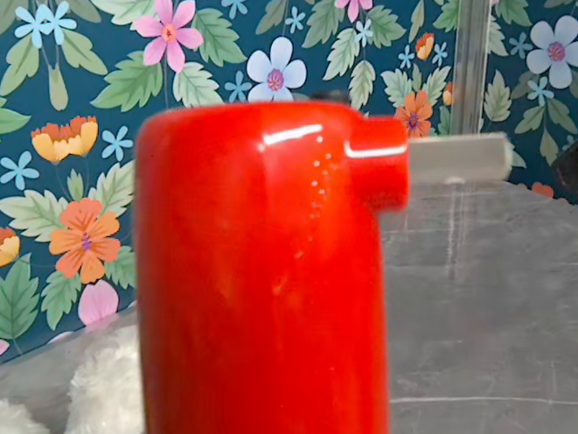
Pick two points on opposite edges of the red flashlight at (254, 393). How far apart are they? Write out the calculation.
Real size: about 3.1 cm
Endpoints: (144, 393), (386, 393)
Size in the image = 386 - 144 = 242 px
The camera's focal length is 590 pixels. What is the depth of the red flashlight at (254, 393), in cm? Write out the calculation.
Distance from the camera = focal length * real size / size in the image = 590 * 3.1 / 242 = 7.6 cm
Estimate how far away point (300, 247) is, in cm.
7.1
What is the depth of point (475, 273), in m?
0.66
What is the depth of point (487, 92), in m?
0.88
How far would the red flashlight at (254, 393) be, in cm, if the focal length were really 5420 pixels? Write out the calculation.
Distance from the camera = focal length * real size / size in the image = 5420 * 3.1 / 242 = 69.4 cm
